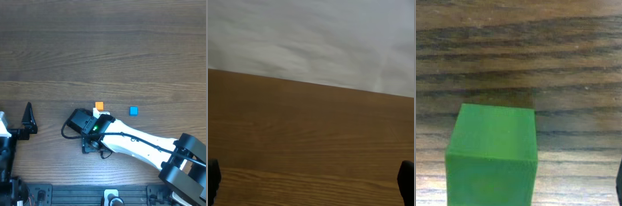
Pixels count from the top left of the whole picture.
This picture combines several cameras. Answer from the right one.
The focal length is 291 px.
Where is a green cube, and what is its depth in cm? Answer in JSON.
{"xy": [491, 162], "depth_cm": 8.0}
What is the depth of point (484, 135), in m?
0.088
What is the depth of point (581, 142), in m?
0.108
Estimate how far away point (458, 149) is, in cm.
8.1
